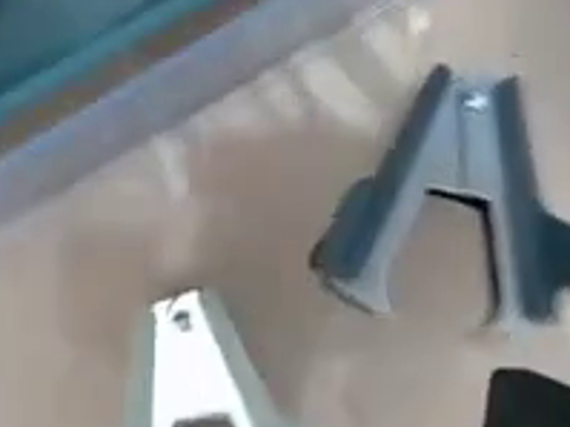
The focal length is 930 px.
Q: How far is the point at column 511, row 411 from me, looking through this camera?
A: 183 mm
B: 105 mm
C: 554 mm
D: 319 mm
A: B
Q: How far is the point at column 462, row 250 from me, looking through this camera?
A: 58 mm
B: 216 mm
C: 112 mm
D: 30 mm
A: B
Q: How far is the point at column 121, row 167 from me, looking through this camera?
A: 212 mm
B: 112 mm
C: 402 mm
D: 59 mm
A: A
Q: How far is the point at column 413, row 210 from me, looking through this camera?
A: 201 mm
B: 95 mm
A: A
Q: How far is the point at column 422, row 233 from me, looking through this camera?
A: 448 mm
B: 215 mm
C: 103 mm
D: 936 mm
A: B
